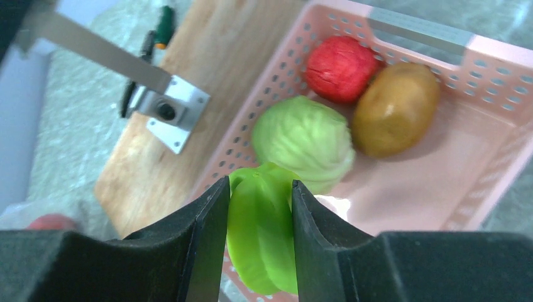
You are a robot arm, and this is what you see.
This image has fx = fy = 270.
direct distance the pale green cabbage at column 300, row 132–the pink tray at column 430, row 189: 135 mm
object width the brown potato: 60 mm
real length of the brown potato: 90 mm
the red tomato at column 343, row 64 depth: 254 mm
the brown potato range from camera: 225 mm
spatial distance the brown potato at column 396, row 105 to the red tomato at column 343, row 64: 63 mm
